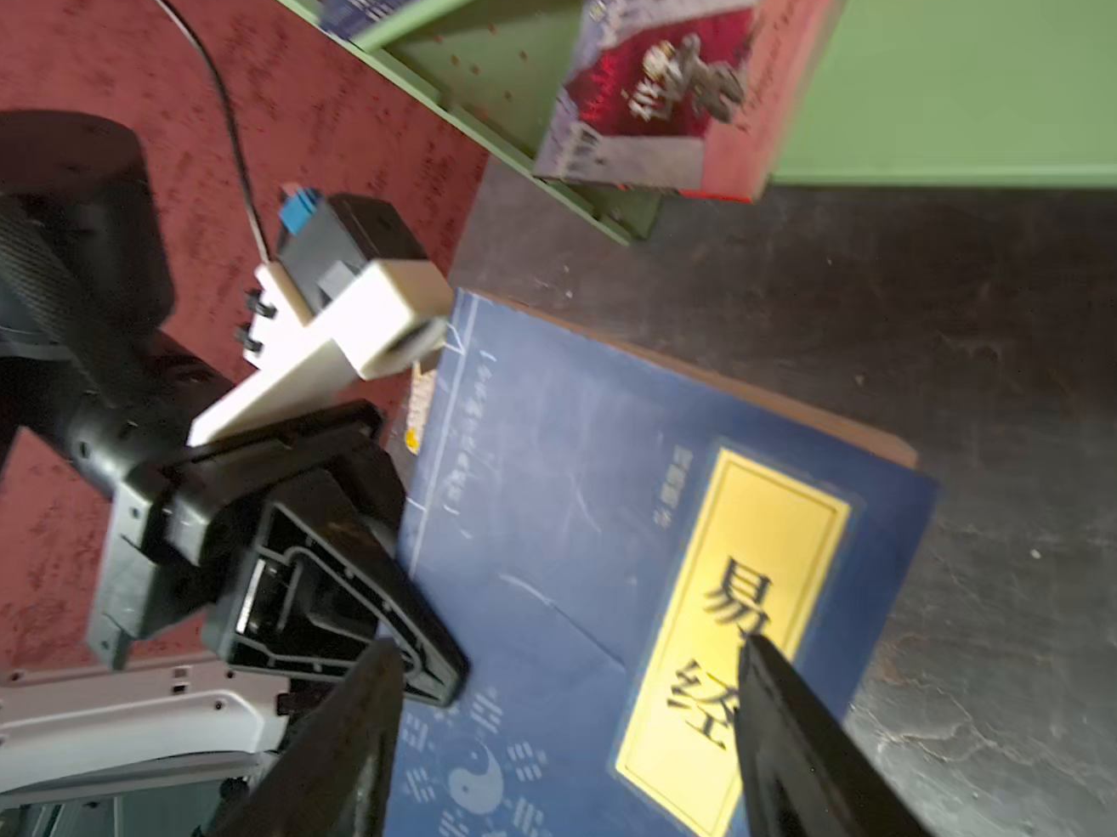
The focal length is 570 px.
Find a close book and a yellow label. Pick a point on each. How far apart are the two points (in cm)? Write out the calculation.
Close book: pixel (702, 41), depth ≈ 32.7 cm
Yellow label: pixel (765, 537), depth ≈ 13.4 cm
Gap in the image plane ≈ 20.9 cm
Depth gap = 32.7 − 13.4 = 19.3 cm
Total distance = √(gap in the image plane² + depth gap²) = √(20.9² + 19.3²) = 28.4 cm
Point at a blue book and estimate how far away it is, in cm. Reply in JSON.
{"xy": [646, 512], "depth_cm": 14.6}
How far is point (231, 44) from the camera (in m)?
0.613
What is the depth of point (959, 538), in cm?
28.5
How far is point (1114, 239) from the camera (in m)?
0.277
